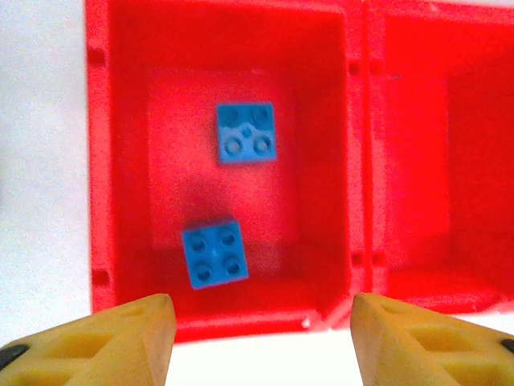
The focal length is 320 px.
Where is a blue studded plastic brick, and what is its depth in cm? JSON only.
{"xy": [213, 247], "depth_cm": 17.4}
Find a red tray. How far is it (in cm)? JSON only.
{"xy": [382, 197], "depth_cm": 14.7}
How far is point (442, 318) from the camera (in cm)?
7.3
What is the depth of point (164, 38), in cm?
16.1
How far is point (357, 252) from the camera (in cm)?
14.6
